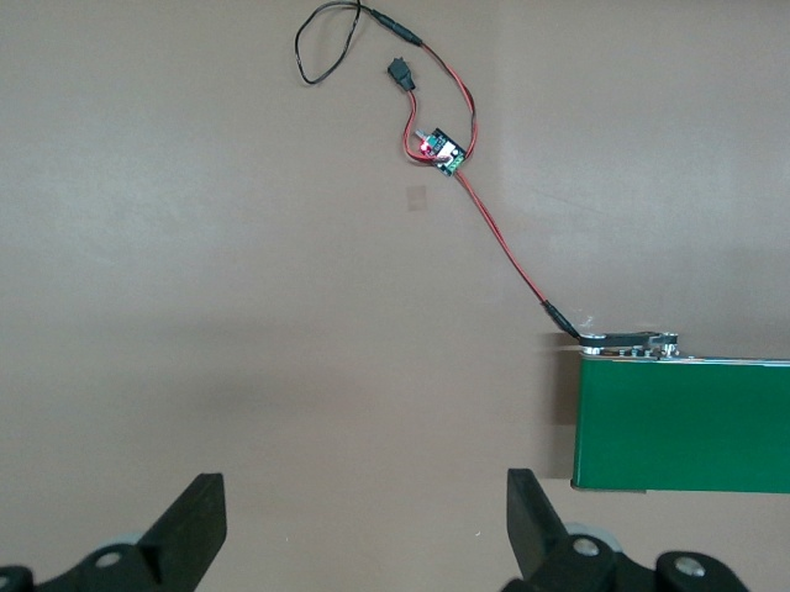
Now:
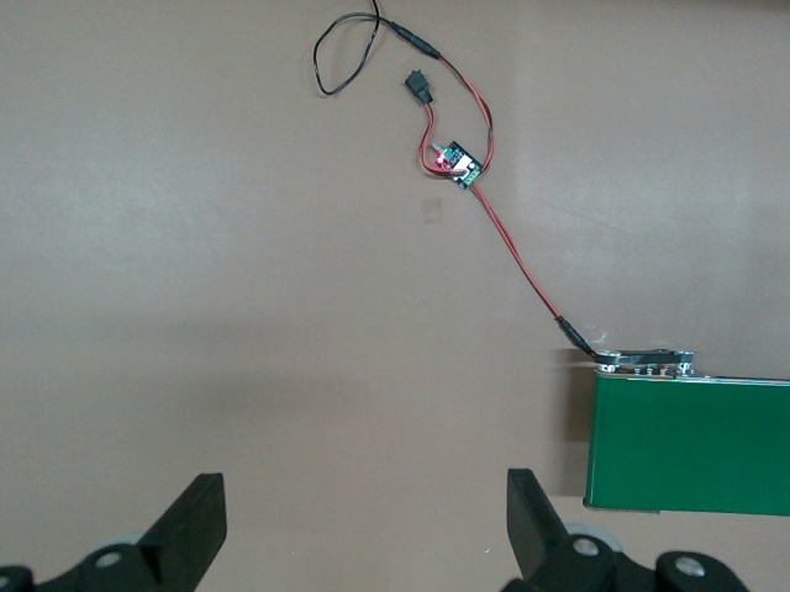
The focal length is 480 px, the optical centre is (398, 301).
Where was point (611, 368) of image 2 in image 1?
[596, 350]
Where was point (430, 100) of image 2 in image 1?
[412, 88]
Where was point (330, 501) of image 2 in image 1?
[322, 487]
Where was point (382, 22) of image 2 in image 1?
[363, 10]
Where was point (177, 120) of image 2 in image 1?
[161, 112]
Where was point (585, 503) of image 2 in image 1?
[572, 485]
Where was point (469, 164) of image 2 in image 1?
[453, 151]
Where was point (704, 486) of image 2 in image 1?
[689, 465]
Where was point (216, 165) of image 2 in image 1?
[201, 157]
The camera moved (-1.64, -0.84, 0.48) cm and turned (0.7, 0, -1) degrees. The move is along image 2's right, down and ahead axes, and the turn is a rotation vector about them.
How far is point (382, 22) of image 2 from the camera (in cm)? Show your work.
Match in image 1: (363, 10)
Lens distortion: small
Corrected for the turn = (363, 10) rotated by (-0.7, 0, 1) degrees = (368, 17)
Disparity in x = 368 - 382 = -14 px
Pixels from centre = 368 - 398 = -30 px
Depth = (focal length * move right - pixels from centre * move ahead) / disparity = (480 * (-1.64) - (-30) * 0.48) / (-14) = (-787.2 - (-14.4)) / (-14) = -772.8 / (-14) = 55.2 cm
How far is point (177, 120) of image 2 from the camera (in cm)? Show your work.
Match in image 1: (161, 112)
Lens distortion: small
Corrected for the turn = (161, 112) rotated by (-0.7, 0, 1) degrees = (165, 115)
Disparity in x = 165 - 177 = -12 px
Pixels from centre = 165 - 398 = -233 px
Depth = (focal length * move right - pixels from centre * move ahead) / disparity = (480 * (-1.64) - (-233) * 0.48) / (-12) = (-787.2 - (-111.84)) / (-12) = -675.36 / (-12) = 56.3 cm
